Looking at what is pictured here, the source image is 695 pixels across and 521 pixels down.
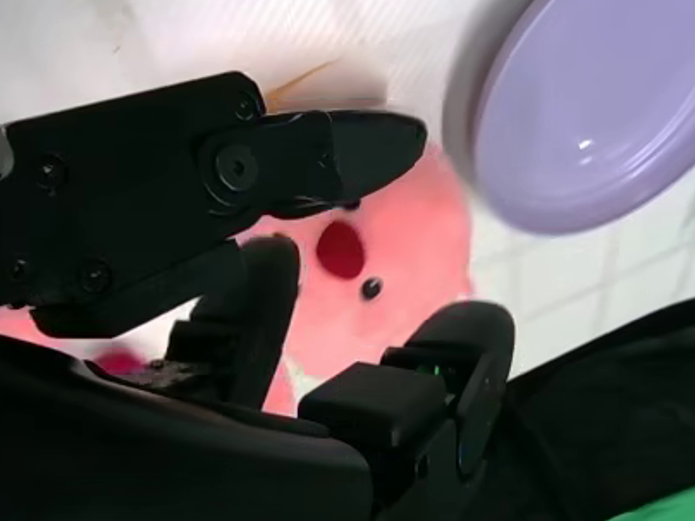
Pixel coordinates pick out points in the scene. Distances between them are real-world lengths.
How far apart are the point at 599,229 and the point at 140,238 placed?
452mm

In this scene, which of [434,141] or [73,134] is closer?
[73,134]

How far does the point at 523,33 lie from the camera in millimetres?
324

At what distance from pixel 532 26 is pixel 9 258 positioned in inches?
11.84

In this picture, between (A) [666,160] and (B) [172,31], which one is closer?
(B) [172,31]

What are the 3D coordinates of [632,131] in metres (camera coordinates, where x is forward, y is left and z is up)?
(0.415, -0.177, 0.080)

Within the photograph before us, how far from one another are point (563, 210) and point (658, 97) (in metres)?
0.087

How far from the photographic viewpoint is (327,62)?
311 mm

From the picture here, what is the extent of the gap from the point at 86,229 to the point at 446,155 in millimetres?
314

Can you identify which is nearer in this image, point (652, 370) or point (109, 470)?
point (109, 470)

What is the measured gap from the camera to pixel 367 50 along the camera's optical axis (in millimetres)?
314

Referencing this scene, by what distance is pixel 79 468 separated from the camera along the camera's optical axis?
0.062m

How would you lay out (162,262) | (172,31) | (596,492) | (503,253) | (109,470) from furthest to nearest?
(596,492) > (503,253) > (172,31) > (162,262) > (109,470)

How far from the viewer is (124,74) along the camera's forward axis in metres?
0.281

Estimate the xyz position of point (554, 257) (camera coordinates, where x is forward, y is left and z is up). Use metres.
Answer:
(0.486, -0.151, 0.002)

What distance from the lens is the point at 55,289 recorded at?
7.8 cm

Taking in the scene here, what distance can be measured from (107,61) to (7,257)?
22.3cm

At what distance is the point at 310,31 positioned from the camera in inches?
11.75

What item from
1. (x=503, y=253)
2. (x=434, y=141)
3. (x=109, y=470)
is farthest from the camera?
(x=503, y=253)

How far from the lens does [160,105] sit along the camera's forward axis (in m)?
0.086

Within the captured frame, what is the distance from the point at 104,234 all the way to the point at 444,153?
1.022ft

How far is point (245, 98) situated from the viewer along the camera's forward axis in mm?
93

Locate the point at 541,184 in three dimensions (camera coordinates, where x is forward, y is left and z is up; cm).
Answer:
(41.3, -11.9, 4.6)
